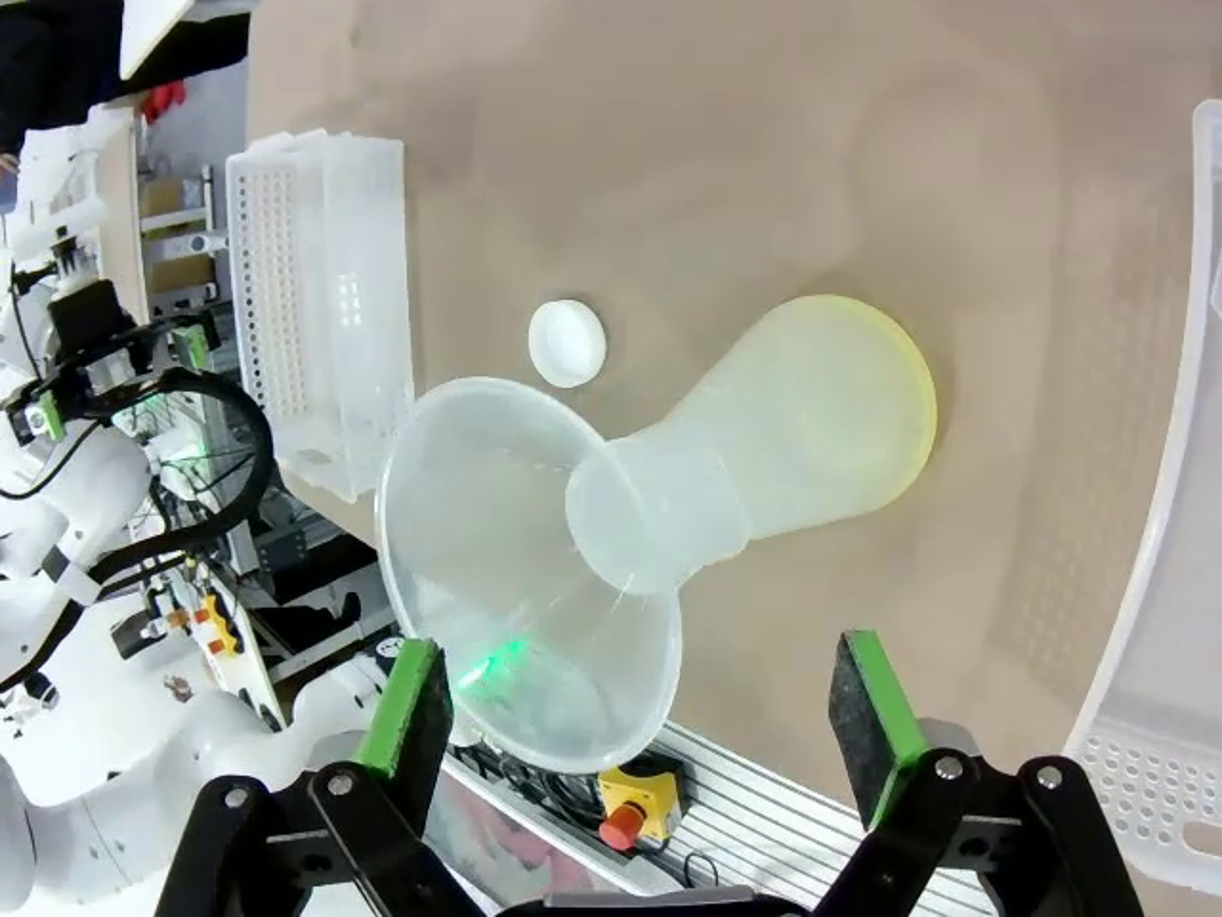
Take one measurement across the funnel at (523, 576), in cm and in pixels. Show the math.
Physical span ≈ 9.9 cm
Opposite edges: (435, 391), (613, 765)
Apparent span = √((613 - 435)² + (765 - 391)²) = 414 px
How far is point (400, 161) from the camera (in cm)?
47.5
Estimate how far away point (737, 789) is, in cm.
64.9
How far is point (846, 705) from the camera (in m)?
0.123
